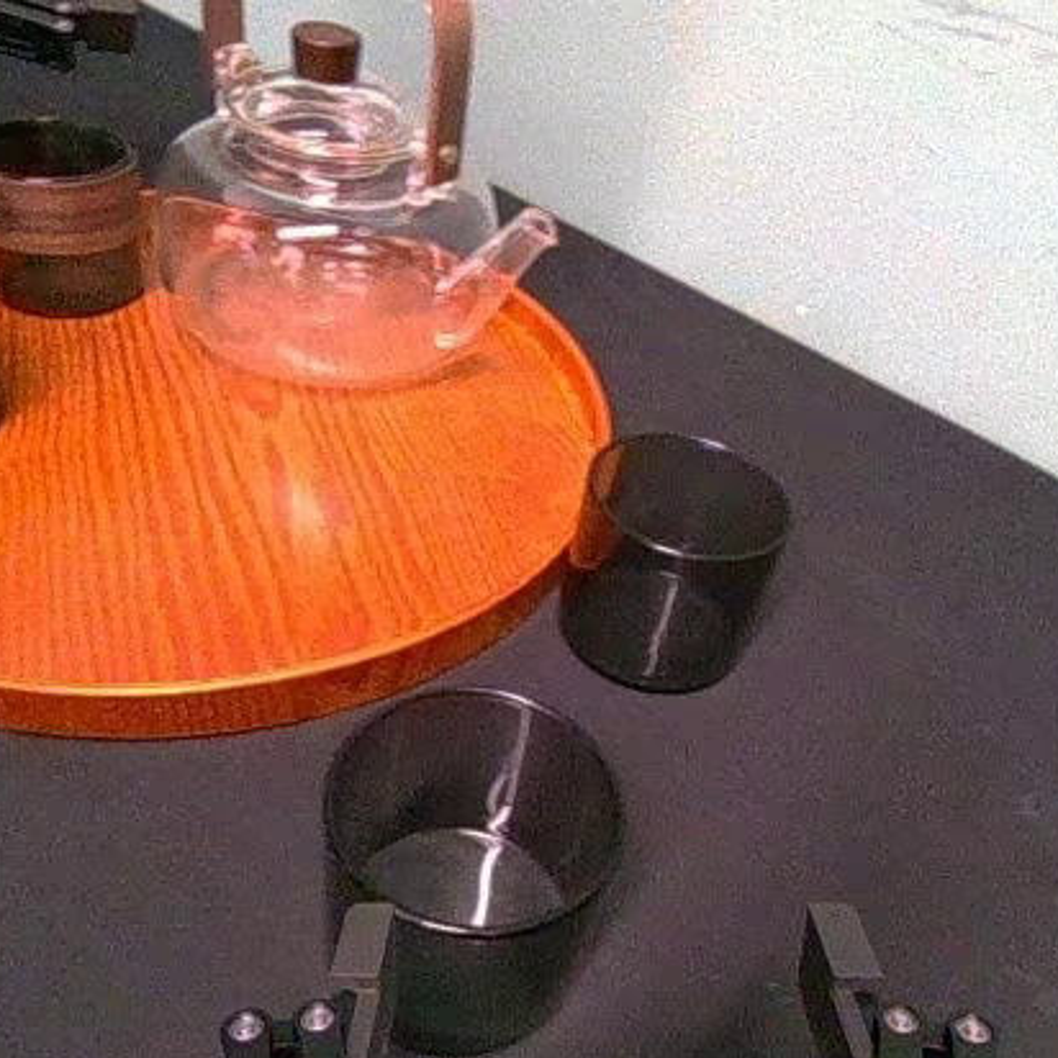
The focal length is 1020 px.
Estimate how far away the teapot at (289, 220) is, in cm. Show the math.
True span ≈ 12.7 cm
Edge pixels: (156, 260), (462, 170)
Apparent span = √((462 - 156)² + (260 - 170)²) = 319 px
Depth = focal length × true span / apparent span = 1020 × 12.7 / 319 = 40.6 cm
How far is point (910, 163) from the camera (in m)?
0.455
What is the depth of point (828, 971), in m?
0.165
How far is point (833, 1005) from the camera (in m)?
0.161
